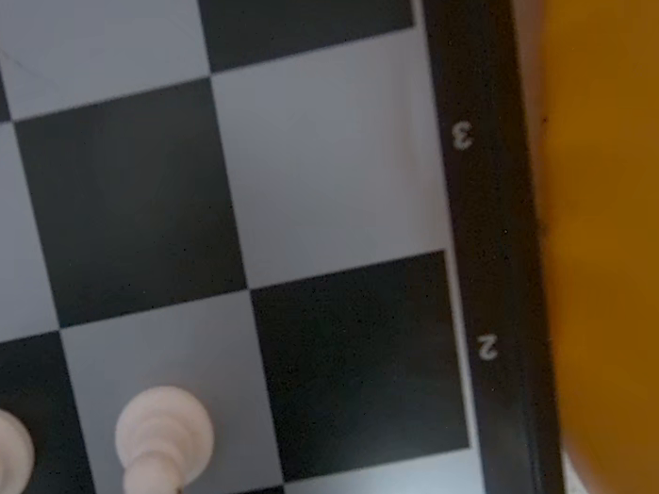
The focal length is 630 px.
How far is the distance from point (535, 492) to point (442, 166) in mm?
53

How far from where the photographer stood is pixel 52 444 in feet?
0.322

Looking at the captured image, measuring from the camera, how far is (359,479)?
0.107 metres

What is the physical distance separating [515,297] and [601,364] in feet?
0.053

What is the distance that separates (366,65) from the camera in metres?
0.104

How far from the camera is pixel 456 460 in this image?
0.361 ft

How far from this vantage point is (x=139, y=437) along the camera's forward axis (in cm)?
9.4

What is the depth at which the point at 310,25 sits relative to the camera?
0.336ft

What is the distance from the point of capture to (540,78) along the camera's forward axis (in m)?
0.118

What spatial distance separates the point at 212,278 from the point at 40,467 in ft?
0.139

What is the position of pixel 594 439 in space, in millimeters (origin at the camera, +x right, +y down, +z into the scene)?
(38, 28, 103)

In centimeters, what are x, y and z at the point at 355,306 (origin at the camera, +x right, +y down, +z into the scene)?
(0.3, 0.9, 10.6)

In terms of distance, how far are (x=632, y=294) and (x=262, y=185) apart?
0.052 metres

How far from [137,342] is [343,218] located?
38 mm

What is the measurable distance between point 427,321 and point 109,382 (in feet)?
0.174

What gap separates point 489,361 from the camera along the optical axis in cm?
11.0

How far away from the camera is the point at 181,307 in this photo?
0.331ft

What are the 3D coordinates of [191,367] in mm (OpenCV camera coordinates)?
(-23, 19, 102)
